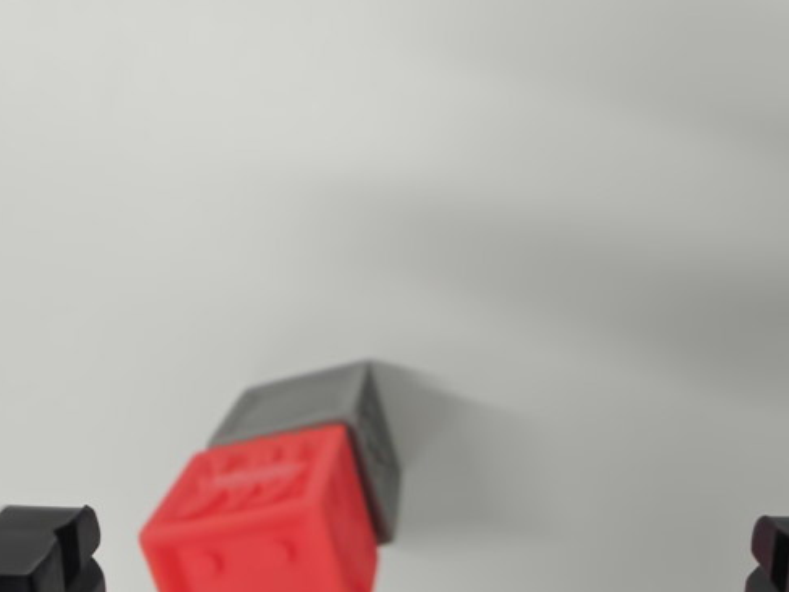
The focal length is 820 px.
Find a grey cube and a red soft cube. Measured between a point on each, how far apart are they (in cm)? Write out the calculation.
Grey cube: at (340, 395), depth ≈ 29.9 cm
Red soft cube: at (261, 553), depth ≈ 23.5 cm
Difference across the image ≈ 4.2 cm
Depth difference = 29.9 − 23.5 = 6.4 cm
Total distance = √(difference across the image² + depth difference²) = √(4.2² + 6.4²) = 7.7 cm
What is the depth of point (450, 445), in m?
0.340
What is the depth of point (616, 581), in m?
0.355
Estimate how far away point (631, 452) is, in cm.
33.9
